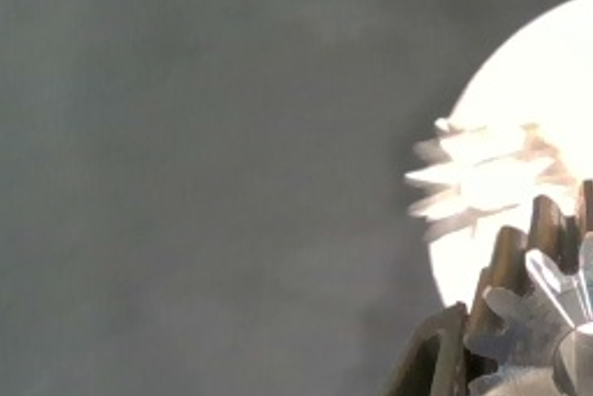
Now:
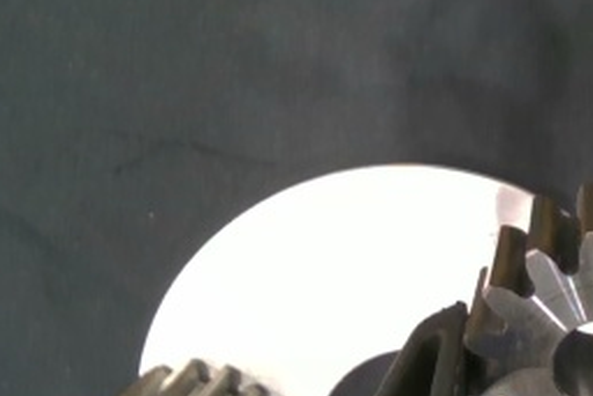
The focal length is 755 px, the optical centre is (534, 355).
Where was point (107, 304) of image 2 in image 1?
[449, 56]
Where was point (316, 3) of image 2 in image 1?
out of view
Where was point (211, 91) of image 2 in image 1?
out of view
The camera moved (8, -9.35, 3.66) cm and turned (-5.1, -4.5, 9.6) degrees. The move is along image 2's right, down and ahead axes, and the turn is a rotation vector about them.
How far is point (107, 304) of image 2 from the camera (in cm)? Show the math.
Same point in image 1: (449, 56)
Lens distortion: small
With the camera's turn undone = (449, 56) rotated by (5.1, 4.5, -9.6) degrees = (450, -7)
Shift in x = 450 - 107 = 343 px
Pixels from centre = 450 - 534 = -84 px
Depth = (focal length * move right - pixels from centre * move ahead) / shift = (755 * 8 - (-84) * 3.66) / 343 = (6040 - (-307.44)) / 343 = 6347.44 / 343 = 18.5 cm
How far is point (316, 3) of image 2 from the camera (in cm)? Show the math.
Same point in image 1: out of view, so can't triangulate
Depth by eye: about 16.5 cm
